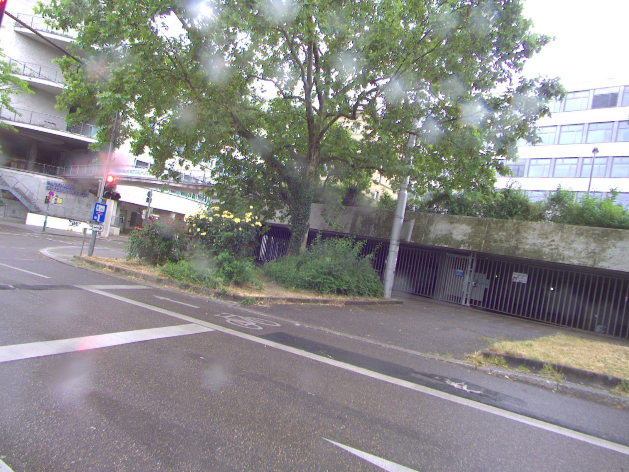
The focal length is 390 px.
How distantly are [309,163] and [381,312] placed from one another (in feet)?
23.2

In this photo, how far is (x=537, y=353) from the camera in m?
7.27

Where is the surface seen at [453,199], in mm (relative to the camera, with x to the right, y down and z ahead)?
(6889, -1745, 19705)

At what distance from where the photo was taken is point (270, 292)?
440 inches

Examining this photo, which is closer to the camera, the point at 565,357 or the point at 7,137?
the point at 565,357

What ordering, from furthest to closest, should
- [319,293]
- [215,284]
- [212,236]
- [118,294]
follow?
[319,293], [212,236], [215,284], [118,294]

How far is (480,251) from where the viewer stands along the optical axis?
17.8 meters

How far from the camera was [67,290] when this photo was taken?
25.8 ft

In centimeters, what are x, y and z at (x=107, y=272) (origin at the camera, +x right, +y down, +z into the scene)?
(-635, 109, 1161)

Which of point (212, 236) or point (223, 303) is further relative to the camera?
point (212, 236)

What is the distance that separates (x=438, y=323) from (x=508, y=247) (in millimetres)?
7687

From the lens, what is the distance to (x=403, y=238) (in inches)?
597

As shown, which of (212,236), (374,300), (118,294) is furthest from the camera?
(374,300)

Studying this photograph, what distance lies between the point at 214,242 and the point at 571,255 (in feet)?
45.5

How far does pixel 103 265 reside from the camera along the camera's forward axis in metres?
12.2

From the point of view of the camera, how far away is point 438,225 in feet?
63.0

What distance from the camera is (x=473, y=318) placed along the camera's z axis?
14.0 metres

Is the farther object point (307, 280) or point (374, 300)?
point (374, 300)

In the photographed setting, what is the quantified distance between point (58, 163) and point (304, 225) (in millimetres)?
42783

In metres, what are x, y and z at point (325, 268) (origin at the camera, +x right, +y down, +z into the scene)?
(0.36, 1.04, 12.92)

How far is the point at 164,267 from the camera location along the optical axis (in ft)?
44.2

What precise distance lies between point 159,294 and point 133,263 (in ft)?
19.3

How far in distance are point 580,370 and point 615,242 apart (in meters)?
11.6
